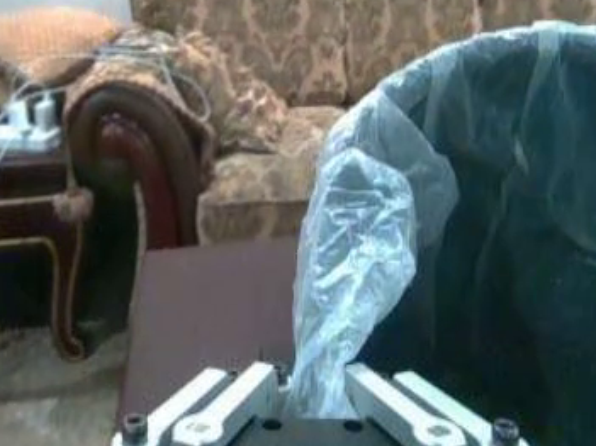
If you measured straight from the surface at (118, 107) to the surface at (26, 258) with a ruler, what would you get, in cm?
48.2 cm
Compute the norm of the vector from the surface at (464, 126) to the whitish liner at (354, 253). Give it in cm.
8.3 cm
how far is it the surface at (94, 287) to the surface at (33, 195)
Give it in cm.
28.1 cm
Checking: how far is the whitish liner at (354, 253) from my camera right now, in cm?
19.4 cm
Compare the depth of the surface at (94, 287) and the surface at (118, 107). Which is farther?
the surface at (94, 287)
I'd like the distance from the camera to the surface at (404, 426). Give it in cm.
13.4 cm
